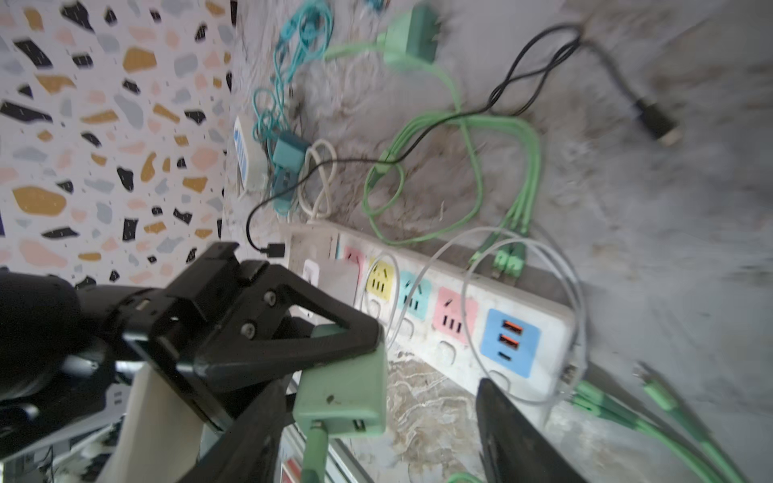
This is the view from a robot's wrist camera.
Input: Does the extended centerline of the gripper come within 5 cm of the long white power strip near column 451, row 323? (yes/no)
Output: no
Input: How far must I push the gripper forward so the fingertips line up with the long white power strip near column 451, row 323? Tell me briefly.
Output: About 10.3 cm along the axis.
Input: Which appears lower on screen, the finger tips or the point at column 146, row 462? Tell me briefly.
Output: In the picture, the point at column 146, row 462 appears lower than the finger tips.
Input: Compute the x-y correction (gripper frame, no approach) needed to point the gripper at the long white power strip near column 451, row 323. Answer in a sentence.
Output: It's 5.5 cm right and 6.3 cm down in the gripper's frame.
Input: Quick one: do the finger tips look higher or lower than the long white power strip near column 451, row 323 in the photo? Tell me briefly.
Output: The finger tips are lower in the photo.
